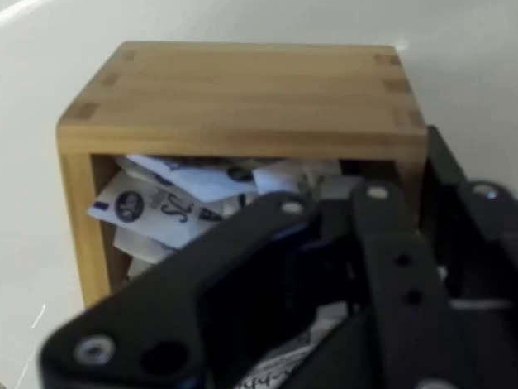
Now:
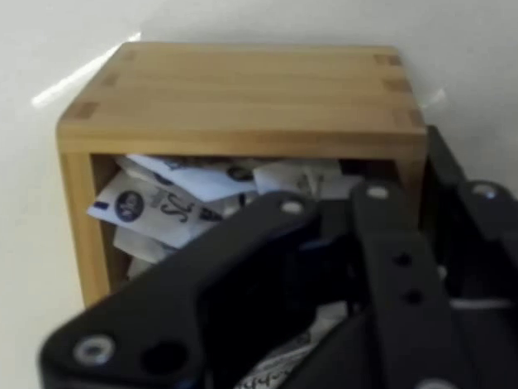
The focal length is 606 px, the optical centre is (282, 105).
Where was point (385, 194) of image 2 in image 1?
on the gripper
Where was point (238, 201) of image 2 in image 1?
moved
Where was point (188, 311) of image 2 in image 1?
on the gripper
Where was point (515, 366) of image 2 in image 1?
on the gripper
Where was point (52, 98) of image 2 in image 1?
out of view
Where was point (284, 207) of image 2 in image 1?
on the gripper
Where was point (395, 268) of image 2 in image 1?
on the gripper
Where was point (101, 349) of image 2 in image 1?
on the gripper
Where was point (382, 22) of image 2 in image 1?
out of view
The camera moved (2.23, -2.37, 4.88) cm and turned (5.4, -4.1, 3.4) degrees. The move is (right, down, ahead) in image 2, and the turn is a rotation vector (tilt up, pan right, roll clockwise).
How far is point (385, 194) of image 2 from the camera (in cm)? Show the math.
In image 1: it moves with the camera, so can't triangulate
Depth ≈ 12.7 cm
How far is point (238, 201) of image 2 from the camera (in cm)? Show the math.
In image 1: it moved, so can't triangulate
Depth ≈ 15.6 cm
